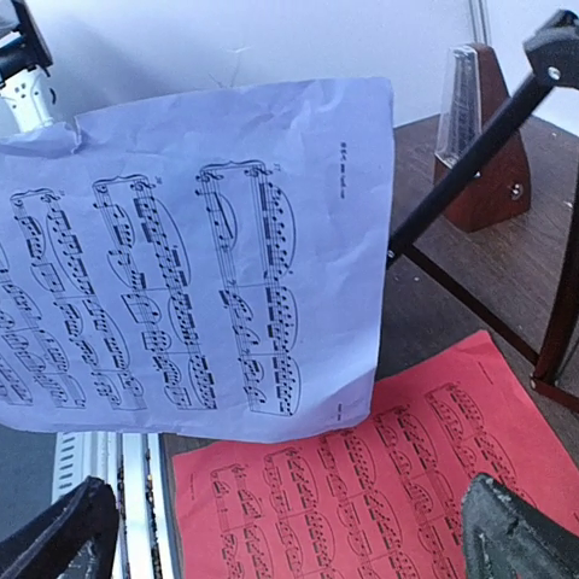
**Question:** A hand reaching in from which edge of the photo is less likely to knock the metronome @ (x=496, y=196), left or right?
**Answer:** left

**Question:** For someone looking through this camera's viewfinder, is the metronome @ (x=496, y=196) on their left or right?
**Answer:** right

